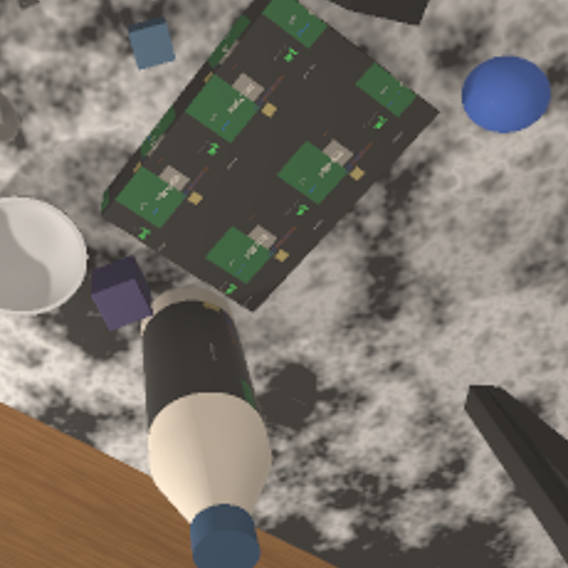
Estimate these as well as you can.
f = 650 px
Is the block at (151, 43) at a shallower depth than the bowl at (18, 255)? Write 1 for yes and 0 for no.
1
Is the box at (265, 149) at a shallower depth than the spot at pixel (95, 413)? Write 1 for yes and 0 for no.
1
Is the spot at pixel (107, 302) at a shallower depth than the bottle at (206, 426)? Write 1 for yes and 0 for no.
0
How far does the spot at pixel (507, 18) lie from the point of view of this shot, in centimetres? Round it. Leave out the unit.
39
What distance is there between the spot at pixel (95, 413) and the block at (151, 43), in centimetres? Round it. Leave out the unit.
28
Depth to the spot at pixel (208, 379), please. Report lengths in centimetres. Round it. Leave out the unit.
37
